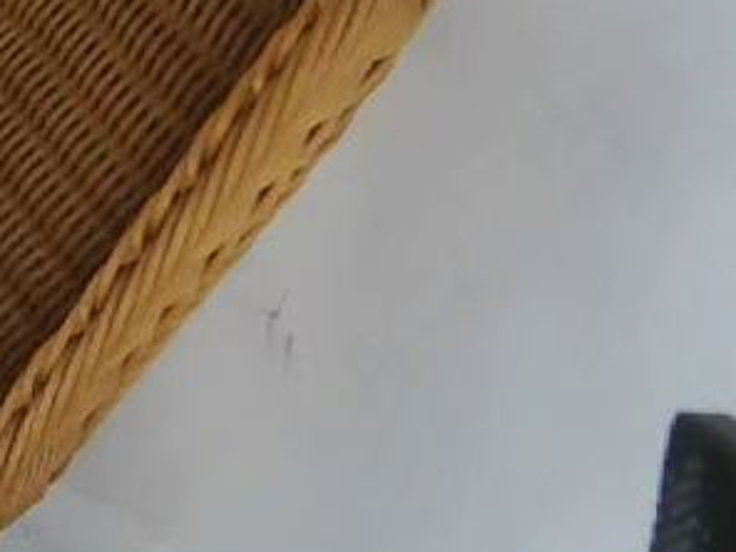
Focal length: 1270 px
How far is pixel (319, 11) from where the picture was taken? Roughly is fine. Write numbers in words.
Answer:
twenty-seven centimetres
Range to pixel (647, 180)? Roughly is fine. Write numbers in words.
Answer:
thirty-one centimetres
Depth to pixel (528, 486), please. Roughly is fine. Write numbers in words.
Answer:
thirty-two centimetres
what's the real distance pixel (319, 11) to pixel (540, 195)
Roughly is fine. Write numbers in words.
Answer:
eight centimetres
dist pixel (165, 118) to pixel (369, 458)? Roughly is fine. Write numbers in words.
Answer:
eleven centimetres
